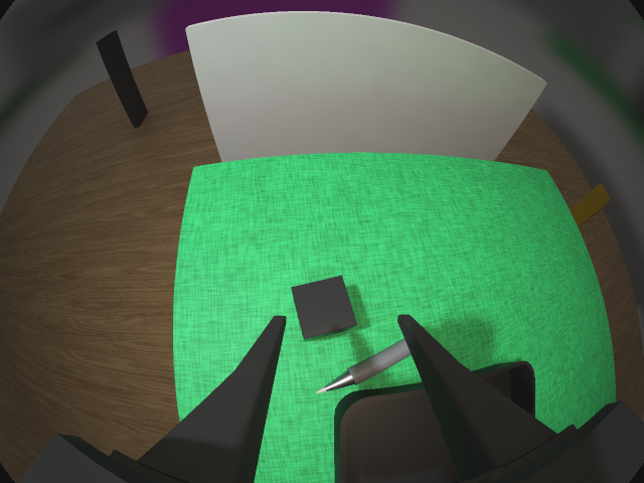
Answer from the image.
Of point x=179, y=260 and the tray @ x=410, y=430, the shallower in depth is the tray @ x=410, y=430.
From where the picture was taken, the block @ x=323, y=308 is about 18.1 centimetres away.
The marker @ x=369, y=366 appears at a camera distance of 18.5 centimetres.
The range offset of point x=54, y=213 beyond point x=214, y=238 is 100.4 centimetres.
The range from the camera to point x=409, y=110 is 41.7 centimetres.
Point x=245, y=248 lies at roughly 24.4 centimetres from the camera.
